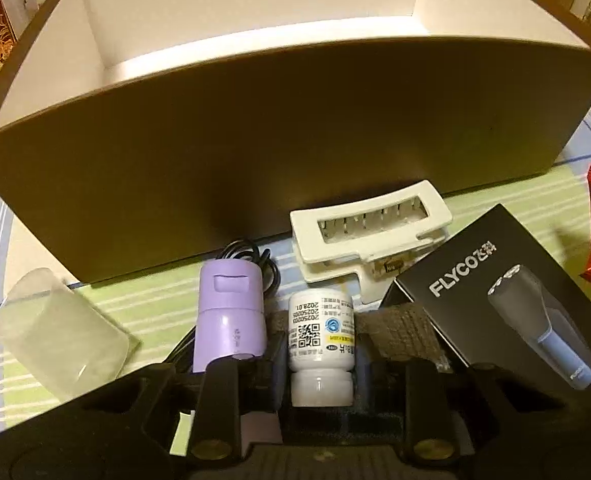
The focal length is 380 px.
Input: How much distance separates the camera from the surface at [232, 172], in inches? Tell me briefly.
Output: Measured from the camera, the surface at [232, 172] is 6.3 in away.
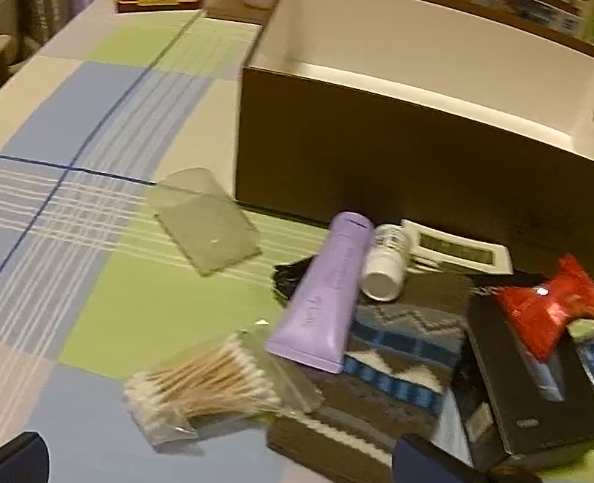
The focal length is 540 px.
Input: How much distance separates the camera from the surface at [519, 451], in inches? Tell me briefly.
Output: Measured from the camera, the surface at [519, 451] is 10.2 in away.
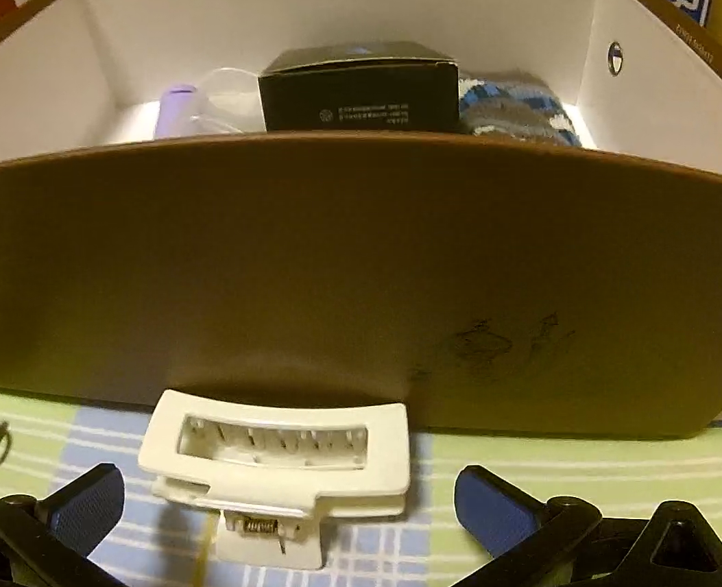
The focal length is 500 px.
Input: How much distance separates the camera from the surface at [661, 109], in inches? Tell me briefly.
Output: Measured from the camera, the surface at [661, 109] is 8.3 in away.
